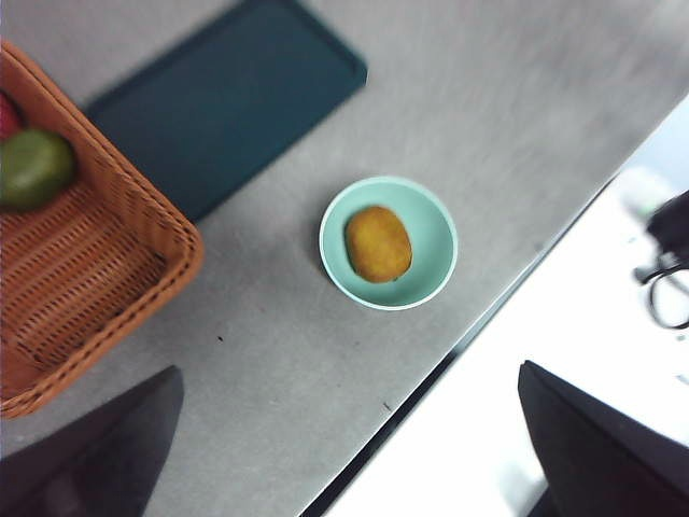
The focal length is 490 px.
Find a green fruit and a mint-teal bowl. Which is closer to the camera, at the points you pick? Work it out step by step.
Green fruit: at (37, 167), depth ≈ 40.2 cm
Mint-teal bowl: at (424, 215), depth ≈ 45.2 cm
Comparison: 40.2 < 45.2
Closer to the camera: green fruit
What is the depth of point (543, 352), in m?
0.459
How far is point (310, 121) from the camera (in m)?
0.508
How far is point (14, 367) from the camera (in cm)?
38.6
